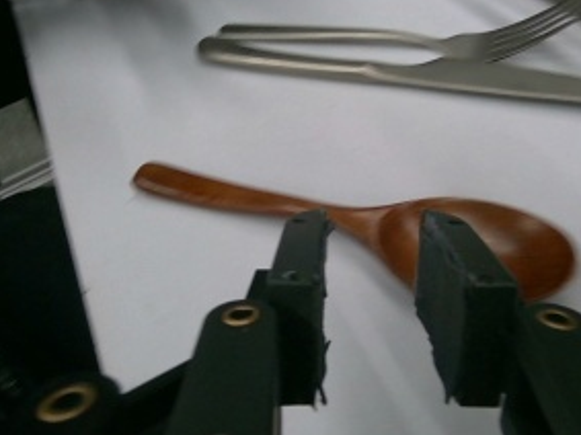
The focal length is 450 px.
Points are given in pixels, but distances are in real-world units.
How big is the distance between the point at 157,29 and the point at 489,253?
0.908 feet

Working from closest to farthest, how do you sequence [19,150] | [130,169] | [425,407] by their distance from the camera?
1. [425,407]
2. [130,169]
3. [19,150]

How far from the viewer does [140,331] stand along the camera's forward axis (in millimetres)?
175

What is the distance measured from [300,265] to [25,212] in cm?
32.7

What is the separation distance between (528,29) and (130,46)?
0.23 metres

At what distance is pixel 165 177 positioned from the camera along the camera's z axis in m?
0.21

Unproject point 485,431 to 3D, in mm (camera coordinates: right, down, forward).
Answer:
(57, 63, 126)

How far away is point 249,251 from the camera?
18.3 cm

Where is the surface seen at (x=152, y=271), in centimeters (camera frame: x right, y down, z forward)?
(-5.6, 2.2, 19.0)

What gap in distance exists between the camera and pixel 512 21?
0.22 metres

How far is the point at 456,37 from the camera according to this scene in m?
0.22

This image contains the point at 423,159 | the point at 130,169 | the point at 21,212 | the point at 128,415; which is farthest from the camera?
the point at 21,212

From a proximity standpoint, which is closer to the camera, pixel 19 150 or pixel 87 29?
pixel 87 29

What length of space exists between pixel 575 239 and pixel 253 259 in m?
0.12

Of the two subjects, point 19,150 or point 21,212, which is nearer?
point 21,212

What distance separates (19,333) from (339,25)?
10.24 inches

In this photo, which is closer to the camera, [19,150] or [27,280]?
[27,280]

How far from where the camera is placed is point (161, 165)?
0.21 meters

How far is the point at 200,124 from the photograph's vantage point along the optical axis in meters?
0.23

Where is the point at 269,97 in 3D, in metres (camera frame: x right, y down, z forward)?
(-0.010, -0.062, 0.230)

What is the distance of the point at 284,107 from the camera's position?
0.734 ft

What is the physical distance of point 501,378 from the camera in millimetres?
70
